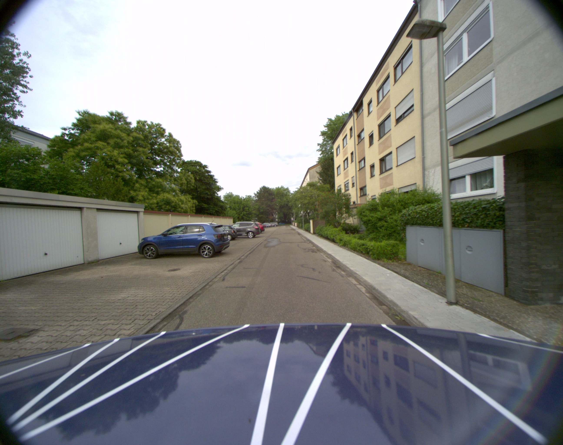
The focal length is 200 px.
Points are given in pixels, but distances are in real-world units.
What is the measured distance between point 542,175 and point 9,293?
1122 cm

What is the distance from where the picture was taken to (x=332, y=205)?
14614 millimetres

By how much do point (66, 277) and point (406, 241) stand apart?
431 inches

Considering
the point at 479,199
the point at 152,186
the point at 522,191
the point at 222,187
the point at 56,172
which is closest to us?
the point at 522,191

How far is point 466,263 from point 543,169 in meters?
1.90

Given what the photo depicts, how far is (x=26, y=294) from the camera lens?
16.4ft

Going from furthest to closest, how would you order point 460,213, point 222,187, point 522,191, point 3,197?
point 222,187, point 3,197, point 460,213, point 522,191

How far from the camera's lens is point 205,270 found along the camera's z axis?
7167mm

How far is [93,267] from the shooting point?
7.91 meters

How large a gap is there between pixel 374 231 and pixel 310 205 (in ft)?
40.4

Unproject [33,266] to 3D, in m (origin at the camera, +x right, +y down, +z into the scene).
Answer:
(-8.05, 1.34, 6.38)

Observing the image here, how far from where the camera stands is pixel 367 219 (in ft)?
31.0

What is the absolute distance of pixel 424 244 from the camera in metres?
4.97

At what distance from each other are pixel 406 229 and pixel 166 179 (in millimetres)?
24441

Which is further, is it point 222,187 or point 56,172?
point 222,187

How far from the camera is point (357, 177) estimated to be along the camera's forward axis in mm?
20613

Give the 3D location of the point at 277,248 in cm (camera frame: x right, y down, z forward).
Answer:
(-34, 148, 1248)

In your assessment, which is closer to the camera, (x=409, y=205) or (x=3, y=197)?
(x=3, y=197)

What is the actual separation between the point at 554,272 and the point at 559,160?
155 centimetres

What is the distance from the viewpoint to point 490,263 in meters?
3.39

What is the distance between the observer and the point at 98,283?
594 centimetres

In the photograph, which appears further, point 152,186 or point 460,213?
point 152,186

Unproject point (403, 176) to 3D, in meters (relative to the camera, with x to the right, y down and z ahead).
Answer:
(7.74, -3.08, 12.70)
